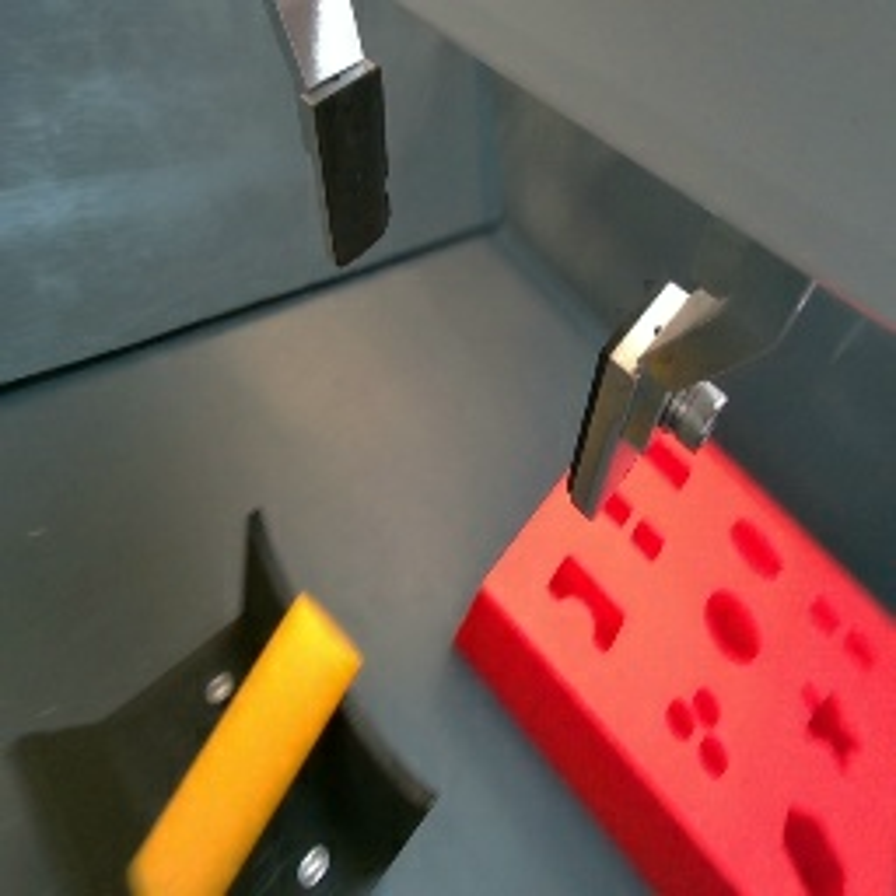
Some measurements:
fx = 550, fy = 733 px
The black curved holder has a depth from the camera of 21.8 centimetres.
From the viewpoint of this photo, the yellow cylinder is 21.1 centimetres away.
